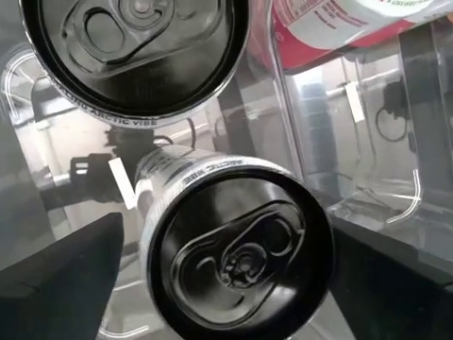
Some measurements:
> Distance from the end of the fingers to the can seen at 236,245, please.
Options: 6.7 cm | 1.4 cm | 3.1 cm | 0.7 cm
3.1 cm
